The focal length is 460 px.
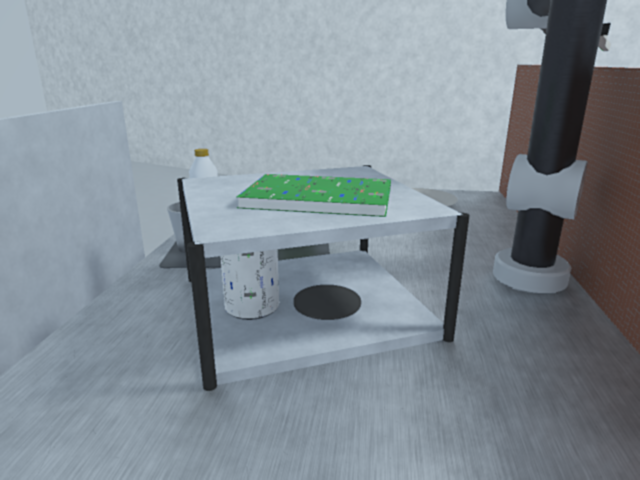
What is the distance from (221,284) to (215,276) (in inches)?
1.24

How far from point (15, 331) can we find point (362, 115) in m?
2.705

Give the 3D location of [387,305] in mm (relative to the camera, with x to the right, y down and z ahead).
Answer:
(94, 91, 641)

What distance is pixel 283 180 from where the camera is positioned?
61.9cm

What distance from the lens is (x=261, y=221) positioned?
0.506 meters

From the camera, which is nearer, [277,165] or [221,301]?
[221,301]

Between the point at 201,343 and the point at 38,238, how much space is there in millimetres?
749

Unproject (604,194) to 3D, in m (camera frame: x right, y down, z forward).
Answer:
(0.413, -0.066, 0.669)

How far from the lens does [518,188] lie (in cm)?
67.9

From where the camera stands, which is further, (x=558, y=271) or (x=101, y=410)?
(x=558, y=271)

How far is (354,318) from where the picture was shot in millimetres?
608

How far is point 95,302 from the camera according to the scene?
67.8cm

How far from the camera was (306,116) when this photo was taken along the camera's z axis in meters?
3.483

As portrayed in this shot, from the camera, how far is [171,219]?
2.703 ft

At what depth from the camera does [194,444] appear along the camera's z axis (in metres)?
0.428

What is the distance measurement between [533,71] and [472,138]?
202.2cm

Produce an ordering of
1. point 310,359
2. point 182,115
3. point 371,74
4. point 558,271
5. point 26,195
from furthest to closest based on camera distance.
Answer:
1. point 182,115
2. point 371,74
3. point 26,195
4. point 558,271
5. point 310,359
